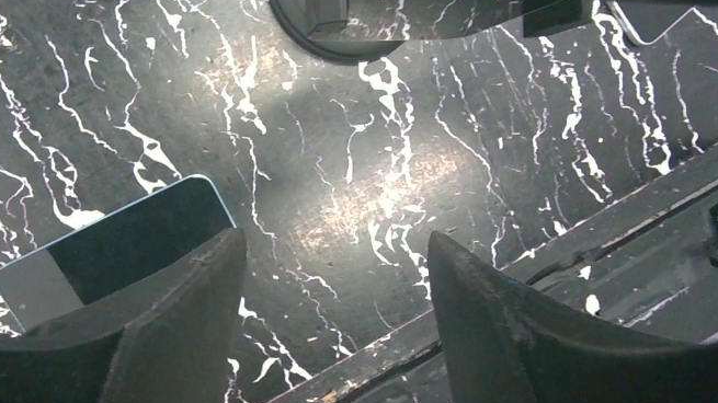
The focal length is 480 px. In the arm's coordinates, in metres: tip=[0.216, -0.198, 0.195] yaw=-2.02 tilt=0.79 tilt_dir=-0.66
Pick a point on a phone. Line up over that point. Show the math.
Phone: at (123, 246)
Going straight down, the gripper lands at: (284, 182)
Offset right in the picture ≈ -0.106 m
Offset up in the picture ≈ -0.040 m
Picture right, in the arm's axes = (cos(yaw), sin(yaw)) = (cos(-2.02), sin(-2.02)) = (-0.434, -0.901)
Picture up, in the arm's axes = (-sin(yaw), cos(yaw)) = (0.901, -0.434)
Move = offset right × picture right + offset up × picture up = -0.106 × (-0.434, -0.901) + (-0.040) × (0.901, -0.434) = (0.010, 0.113) m
New position = tip + move = (0.216, -0.198) + (0.010, 0.113) = (0.226, -0.085) m
Length of the move = √(0.010² + 0.113²) = 0.113 m
Lined up already (within 0.02 m)? 0.113 ≥ 0.02, so no
